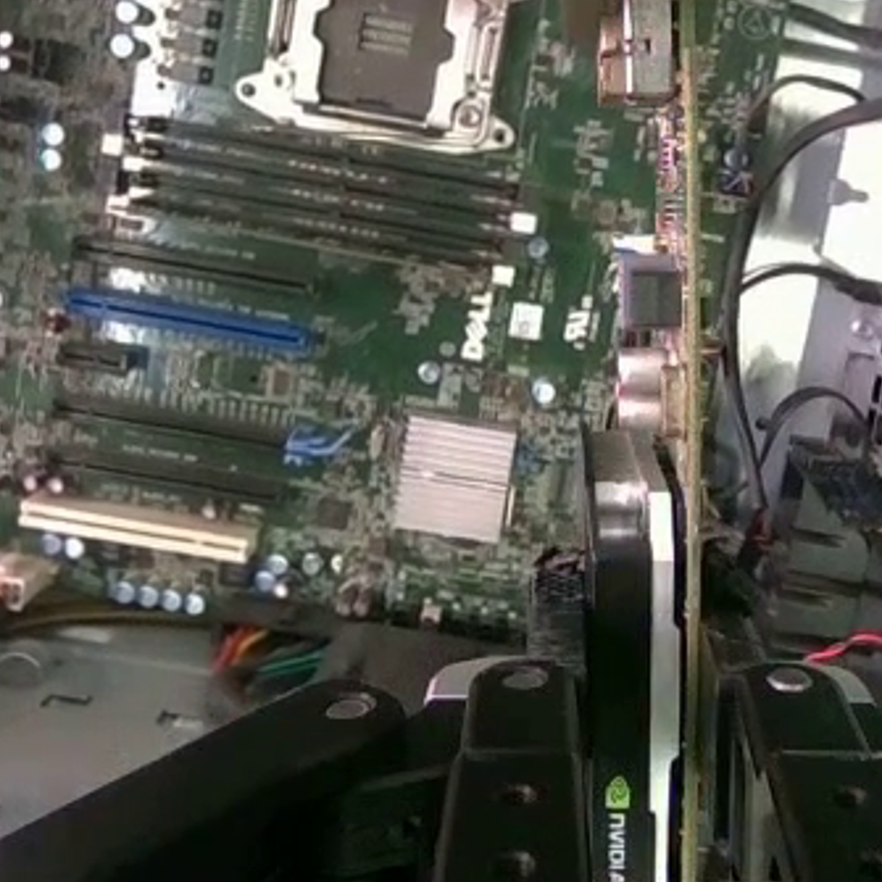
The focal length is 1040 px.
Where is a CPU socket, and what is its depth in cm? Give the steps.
Pixel: (385, 46)
Edges: (272, 16), (501, 53)
Apparent size = √((501 - 272)² + (53 - 16)²) = 232 px
Physical size ≈ 8.4 cm
Distance from the camera = focal length · physical size / apparent size = 1040 · 8.4 / 232 = 37.7 cm
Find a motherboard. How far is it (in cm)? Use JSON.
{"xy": [314, 204], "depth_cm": 38.4}
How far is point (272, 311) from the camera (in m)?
0.390
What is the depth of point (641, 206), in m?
0.390
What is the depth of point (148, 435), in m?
0.394
